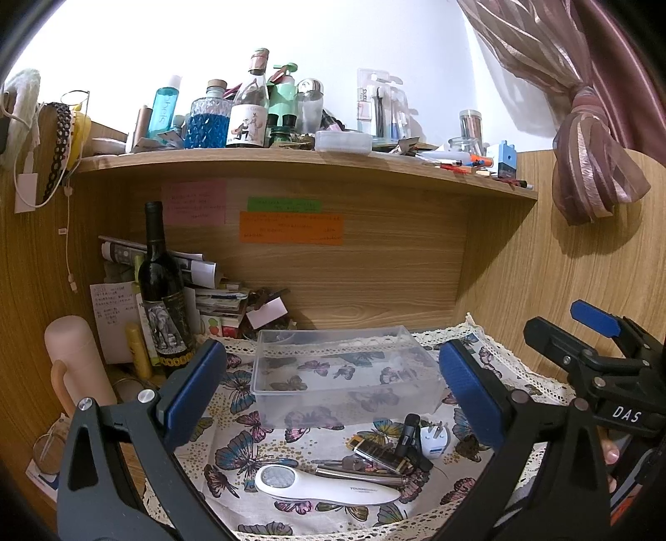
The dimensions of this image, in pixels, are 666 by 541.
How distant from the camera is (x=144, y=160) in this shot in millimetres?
226

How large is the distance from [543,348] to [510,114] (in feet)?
1.961

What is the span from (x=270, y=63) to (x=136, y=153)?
36.7cm

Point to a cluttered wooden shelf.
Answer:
(291, 167)

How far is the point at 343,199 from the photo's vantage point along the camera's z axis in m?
0.506

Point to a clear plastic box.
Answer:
(346, 371)

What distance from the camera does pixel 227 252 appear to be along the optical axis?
1.595 feet

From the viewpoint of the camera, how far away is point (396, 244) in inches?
21.82

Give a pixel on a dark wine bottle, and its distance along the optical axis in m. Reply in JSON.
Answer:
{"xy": [162, 291], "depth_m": 0.296}

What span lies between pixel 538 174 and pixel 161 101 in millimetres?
678

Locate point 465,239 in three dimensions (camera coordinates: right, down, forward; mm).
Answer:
(333, -74, 581)

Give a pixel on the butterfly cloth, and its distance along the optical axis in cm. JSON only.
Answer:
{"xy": [233, 450], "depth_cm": 23.7}

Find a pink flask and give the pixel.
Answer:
[75,366]

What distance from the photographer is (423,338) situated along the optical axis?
1.753ft

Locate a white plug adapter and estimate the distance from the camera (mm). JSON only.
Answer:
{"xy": [433, 441], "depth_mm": 243}

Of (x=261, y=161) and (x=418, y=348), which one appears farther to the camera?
(x=418, y=348)

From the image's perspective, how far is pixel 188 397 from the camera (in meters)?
0.067

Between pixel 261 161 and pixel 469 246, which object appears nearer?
pixel 261 161

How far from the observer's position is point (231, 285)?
0.456 metres

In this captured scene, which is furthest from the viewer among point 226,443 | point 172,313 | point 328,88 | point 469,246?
point 469,246

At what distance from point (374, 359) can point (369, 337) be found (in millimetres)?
63

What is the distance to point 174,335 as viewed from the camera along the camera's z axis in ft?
1.025

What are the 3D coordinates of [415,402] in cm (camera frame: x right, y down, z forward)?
(11.5, 18.8, 31.0)
